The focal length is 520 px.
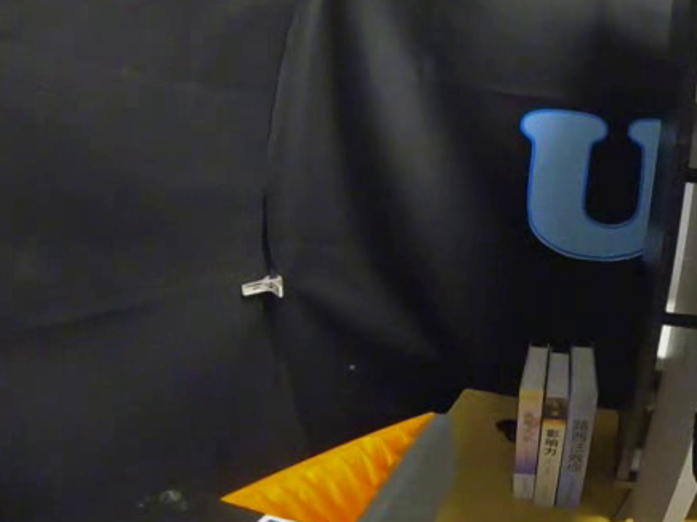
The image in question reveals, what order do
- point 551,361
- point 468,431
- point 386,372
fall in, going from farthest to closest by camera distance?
1. point 386,372
2. point 468,431
3. point 551,361

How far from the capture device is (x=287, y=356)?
113.6cm

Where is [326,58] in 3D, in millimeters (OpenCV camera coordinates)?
(-71, -442, 960)

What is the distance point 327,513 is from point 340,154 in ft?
3.15

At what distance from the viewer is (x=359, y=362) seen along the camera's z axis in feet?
3.75

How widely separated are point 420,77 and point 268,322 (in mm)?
635

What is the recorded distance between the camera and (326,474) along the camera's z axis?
4.85 inches

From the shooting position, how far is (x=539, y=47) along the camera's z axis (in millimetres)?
819

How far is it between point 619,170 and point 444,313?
0.48 m

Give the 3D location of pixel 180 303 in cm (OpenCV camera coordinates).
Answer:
(-29.9, 9.0, 85.8)

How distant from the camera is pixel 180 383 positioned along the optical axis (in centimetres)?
86.2

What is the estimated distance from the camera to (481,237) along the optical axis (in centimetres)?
97.2

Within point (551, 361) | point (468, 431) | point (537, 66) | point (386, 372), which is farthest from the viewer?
point (386, 372)

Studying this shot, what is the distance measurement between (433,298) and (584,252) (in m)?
0.32

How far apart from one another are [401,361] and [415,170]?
47.1 centimetres

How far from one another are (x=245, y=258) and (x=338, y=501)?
90.6 centimetres

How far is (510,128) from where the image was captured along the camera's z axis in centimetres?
88.7

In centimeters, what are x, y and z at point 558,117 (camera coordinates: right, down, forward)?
(37.6, -30.0, 84.4)

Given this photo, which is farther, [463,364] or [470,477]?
[463,364]

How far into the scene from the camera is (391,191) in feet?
3.27

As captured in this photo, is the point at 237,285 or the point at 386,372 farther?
the point at 386,372

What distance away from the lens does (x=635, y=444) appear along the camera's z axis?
0.54m
